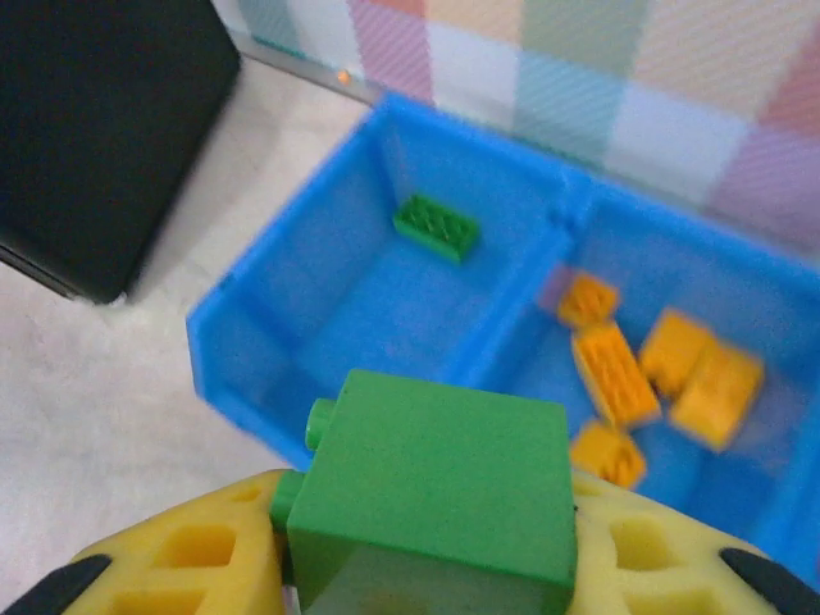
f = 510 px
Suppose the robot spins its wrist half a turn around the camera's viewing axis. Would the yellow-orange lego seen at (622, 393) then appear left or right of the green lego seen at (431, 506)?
Left
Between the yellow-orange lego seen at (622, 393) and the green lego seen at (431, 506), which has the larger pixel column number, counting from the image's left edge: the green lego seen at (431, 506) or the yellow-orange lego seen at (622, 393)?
The yellow-orange lego
